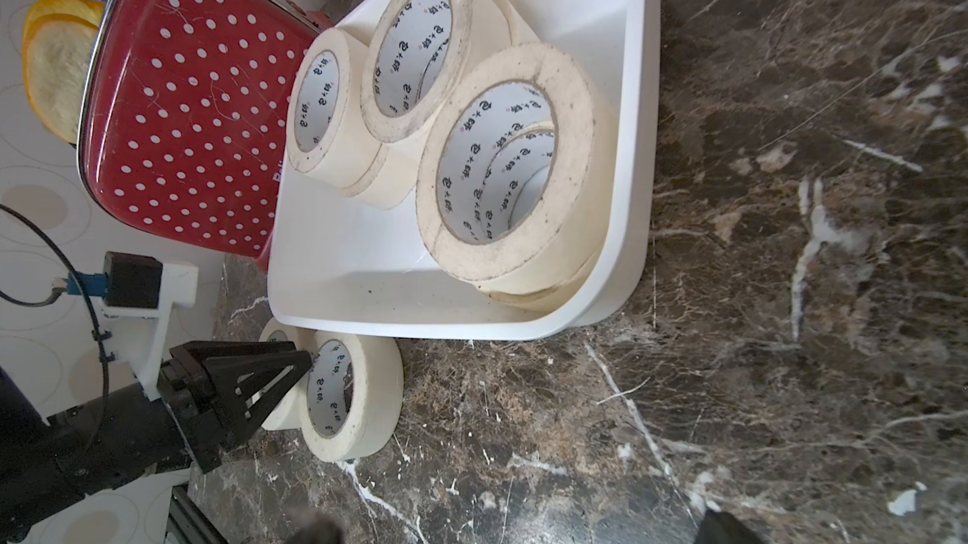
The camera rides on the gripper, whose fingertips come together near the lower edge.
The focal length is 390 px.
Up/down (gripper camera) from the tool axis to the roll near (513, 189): up
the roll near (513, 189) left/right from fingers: left 0.3 in
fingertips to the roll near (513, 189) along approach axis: 8.6 in
